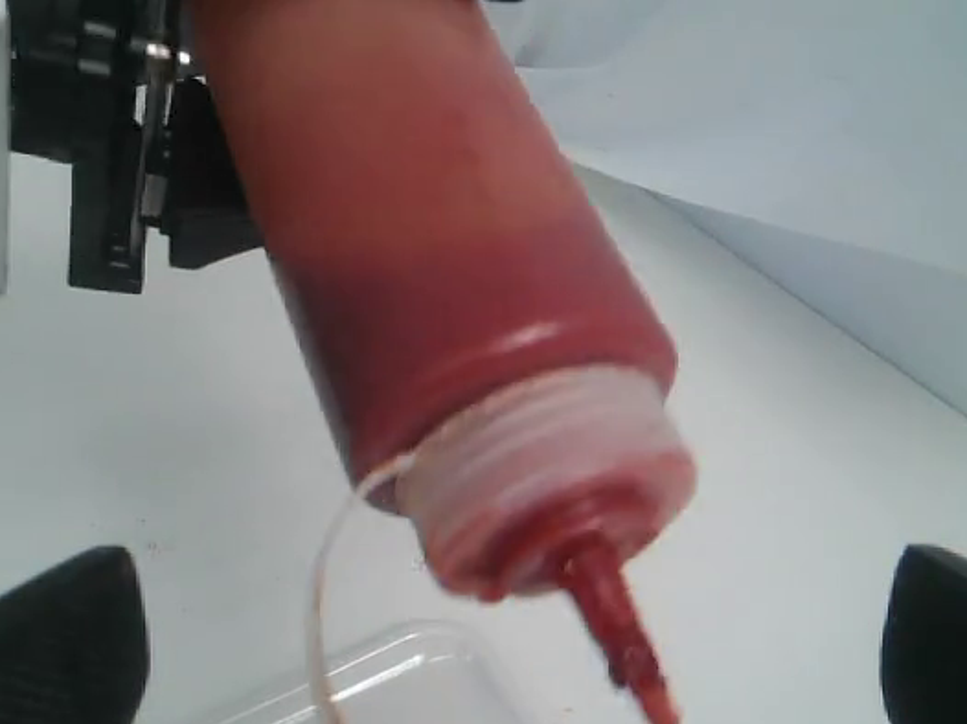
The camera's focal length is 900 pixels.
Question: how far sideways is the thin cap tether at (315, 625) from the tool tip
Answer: 3 inches left

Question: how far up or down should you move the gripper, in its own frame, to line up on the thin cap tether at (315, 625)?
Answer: 7 inches down

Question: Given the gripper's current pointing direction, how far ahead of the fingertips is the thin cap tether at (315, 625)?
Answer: about 11 inches

